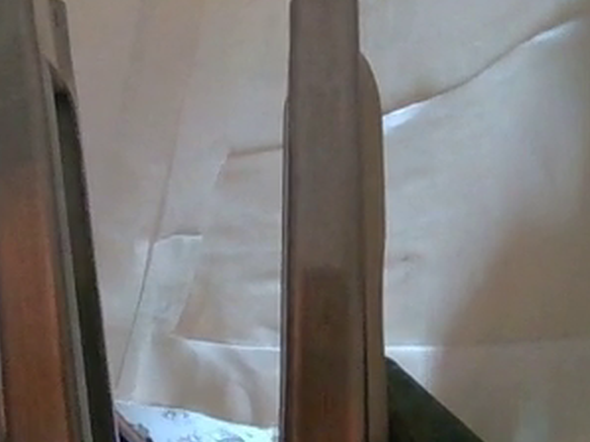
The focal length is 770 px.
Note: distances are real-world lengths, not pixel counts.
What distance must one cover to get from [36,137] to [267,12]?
216mm

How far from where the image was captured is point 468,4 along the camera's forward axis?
230 mm

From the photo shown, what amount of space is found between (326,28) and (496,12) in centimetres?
16.0

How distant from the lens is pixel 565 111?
22.4 cm

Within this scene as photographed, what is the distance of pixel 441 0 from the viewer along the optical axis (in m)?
0.235

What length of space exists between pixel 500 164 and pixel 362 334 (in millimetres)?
178

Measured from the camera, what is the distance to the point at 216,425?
404 millimetres

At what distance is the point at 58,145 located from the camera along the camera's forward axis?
0.077 m

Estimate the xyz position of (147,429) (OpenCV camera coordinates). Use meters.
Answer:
(-0.088, 0.122, 0.458)

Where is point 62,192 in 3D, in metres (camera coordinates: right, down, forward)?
(-0.024, -0.003, 0.076)

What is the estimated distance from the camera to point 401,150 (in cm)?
26.4

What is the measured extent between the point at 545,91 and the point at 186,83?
14.3 cm

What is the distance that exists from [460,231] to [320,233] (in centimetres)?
18.9

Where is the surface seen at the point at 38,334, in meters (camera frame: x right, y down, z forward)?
(-0.025, 0.011, 0.072)

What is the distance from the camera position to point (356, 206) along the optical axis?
78 millimetres

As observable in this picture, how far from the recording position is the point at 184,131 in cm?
31.9

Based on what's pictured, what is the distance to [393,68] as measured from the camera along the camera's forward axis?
0.832ft
